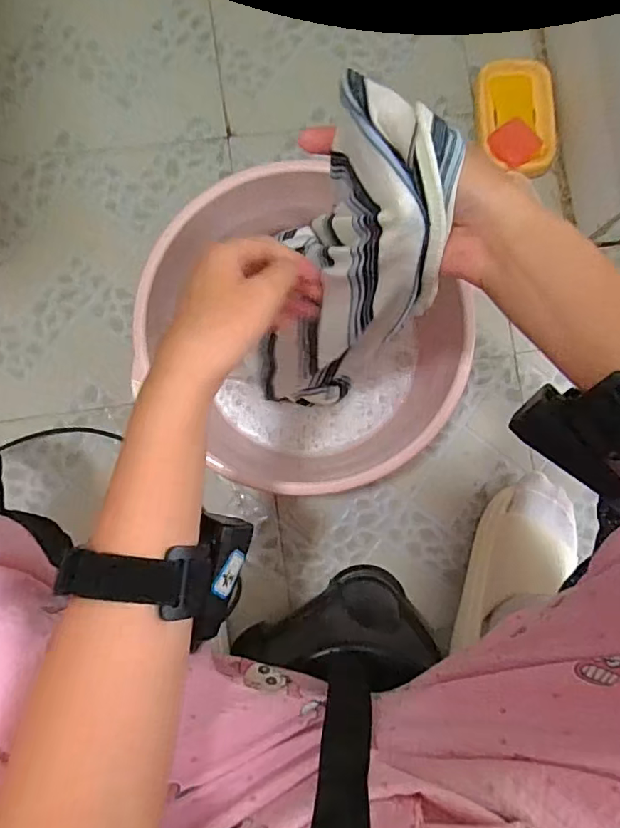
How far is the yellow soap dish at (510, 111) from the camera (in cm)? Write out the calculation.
Edge pixels: (528, 59), (529, 178)
Real size: about 13.9 cm
Size in pixels = sqrt((529 - 528)^2 + (178 - 59)^2) = 119 px
Focal length: about 520 px
Distance = focal length * real size / size in pixels = 520 * 13.9 / 119 = 60.7 cm
